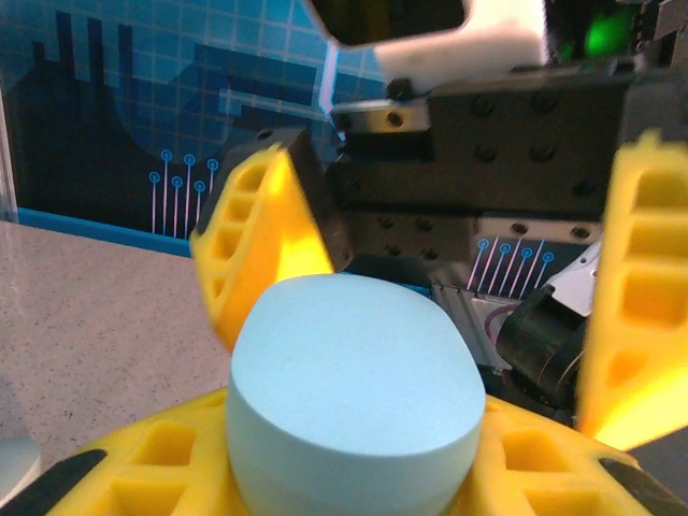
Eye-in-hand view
Q: distance between the spot at pixel x=682, y=375 and the charging case located at x=349, y=377 (inches)? Roughly is fine. Just the number.
=> 2
quick check: the spot at pixel x=117, y=307 or the charging case located at x=349, y=377 closer to cam?
=> charging case located at x=349, y=377
Do you think the spot at pixel x=653, y=350 or the spot at pixel x=452, y=190 is closer to the camera?
=> spot at pixel x=653, y=350
depth from camera for the spot at pixel x=641, y=332
Answer in inches. Roughly is fine. Just the number.
=> 3
